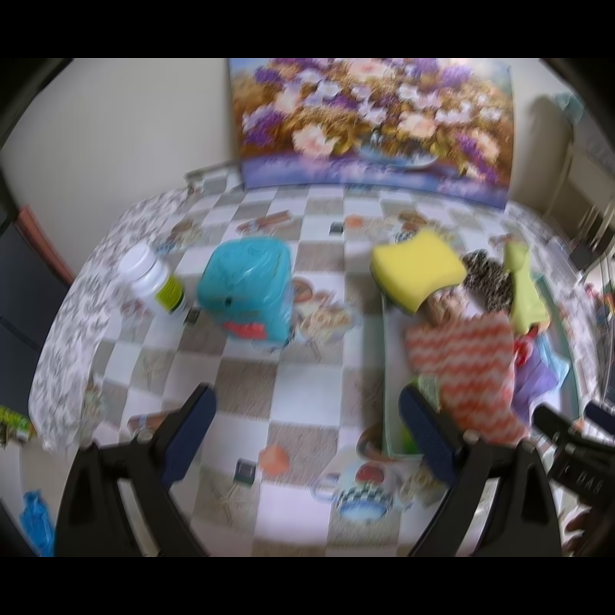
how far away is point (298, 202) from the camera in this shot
388mm
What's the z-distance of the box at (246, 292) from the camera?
183mm
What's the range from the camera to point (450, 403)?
164mm
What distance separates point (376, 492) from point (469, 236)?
395mm
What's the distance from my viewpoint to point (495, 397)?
133mm
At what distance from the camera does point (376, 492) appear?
165mm
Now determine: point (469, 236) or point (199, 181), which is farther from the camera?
point (199, 181)
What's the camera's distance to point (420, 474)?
167mm
